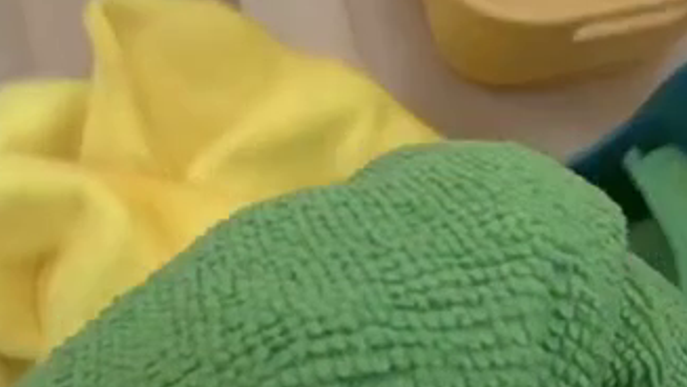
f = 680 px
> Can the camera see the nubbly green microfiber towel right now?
yep
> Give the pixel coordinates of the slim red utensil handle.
I can't tell, because I don't see any slim red utensil handle.
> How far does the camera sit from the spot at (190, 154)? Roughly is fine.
approximately 0.24 meters
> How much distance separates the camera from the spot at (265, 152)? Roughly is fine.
approximately 0.25 meters
